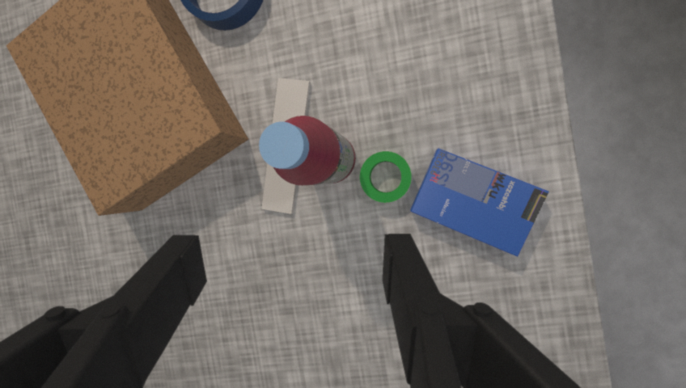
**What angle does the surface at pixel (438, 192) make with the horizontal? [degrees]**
0

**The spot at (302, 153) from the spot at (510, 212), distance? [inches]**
8

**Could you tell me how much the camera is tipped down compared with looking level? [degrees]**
80

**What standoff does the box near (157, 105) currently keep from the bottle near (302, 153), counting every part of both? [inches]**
3

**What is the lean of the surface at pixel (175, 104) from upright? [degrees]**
90

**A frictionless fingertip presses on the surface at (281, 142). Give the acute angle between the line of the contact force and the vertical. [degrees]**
0

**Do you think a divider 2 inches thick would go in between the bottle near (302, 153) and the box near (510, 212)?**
Yes.

